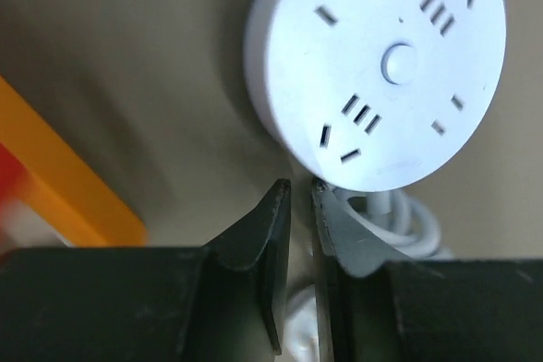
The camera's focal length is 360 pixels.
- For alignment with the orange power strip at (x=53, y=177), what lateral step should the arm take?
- 7 cm left.
